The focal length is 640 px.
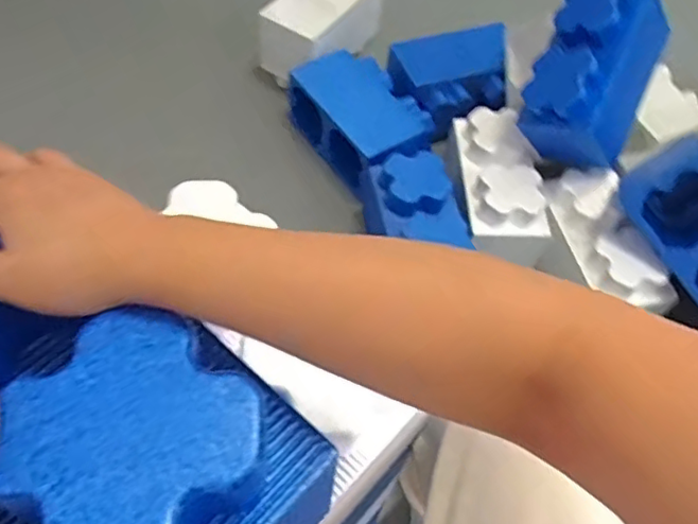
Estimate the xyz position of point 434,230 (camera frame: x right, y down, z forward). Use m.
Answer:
(0.155, -0.057, 1.167)

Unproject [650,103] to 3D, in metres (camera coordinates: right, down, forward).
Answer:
(0.728, -0.383, 1.553)

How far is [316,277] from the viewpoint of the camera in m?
0.312

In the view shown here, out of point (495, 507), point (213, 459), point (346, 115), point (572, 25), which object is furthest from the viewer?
point (346, 115)

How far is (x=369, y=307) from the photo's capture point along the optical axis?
1.000 feet

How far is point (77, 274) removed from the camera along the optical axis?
327 millimetres

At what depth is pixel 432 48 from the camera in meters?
1.433

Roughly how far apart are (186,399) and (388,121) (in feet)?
3.529

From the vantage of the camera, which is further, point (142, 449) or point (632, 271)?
point (632, 271)

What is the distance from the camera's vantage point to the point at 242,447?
11.93 inches

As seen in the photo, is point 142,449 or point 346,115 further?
point 346,115

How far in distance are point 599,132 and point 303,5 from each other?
76.7cm

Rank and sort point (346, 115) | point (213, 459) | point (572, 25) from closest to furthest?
point (213, 459) → point (572, 25) → point (346, 115)

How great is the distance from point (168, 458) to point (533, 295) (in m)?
0.182

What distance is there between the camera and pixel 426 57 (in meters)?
1.429

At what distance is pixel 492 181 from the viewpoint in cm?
119.9

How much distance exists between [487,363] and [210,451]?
134 millimetres

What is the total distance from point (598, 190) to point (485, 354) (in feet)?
3.352

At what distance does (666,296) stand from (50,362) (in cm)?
106.8

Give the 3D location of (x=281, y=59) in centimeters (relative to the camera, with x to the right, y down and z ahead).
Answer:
(-15.1, -45.4, 144.4)

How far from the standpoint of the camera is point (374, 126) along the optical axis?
51.51 inches

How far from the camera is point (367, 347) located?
310mm

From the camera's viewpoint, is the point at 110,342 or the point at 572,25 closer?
the point at 110,342
